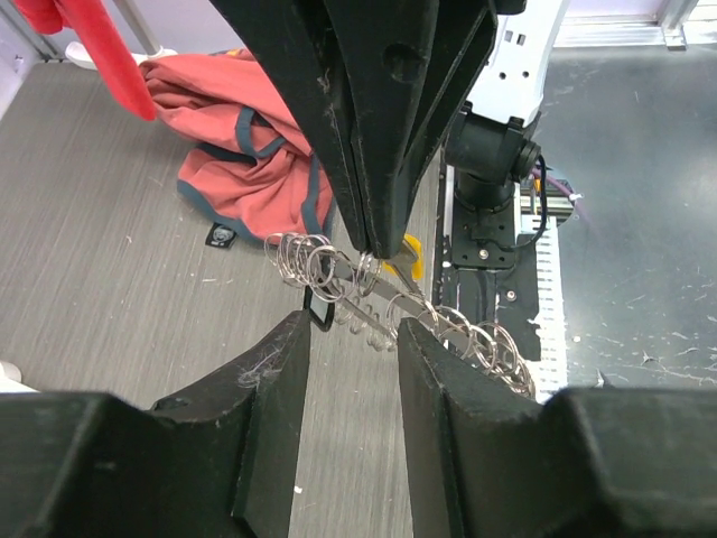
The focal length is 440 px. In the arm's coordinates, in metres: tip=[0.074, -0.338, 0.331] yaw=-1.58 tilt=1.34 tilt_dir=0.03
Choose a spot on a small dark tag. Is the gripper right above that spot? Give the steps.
Small dark tag: at (220, 238)
Spot straight below the gripper: (400, 429)
Offset right in the picture ≈ -0.217 m
Offset up in the picture ≈ 0.227 m
Picture right, in the arm's axes = (cos(yaw), sin(yaw)) = (cos(-1.58), sin(-1.58)) = (-0.009, -1.000)
Picture up, in the arm's axes = (-sin(yaw), cos(yaw)) = (1.000, -0.009)
Move = offset right * picture right + offset up * picture up = -0.217 * (-0.009, -1.000) + 0.227 * (1.000, -0.009) = (0.229, 0.215) m
Goal = tip + move = (0.074, -0.338) + (0.229, 0.215) = (0.303, -0.123) m
Length of the move = sqrt(0.229^2 + 0.215^2) = 0.314 m
Lined up (within 0.02 m)? 0.314 >= 0.02, so no
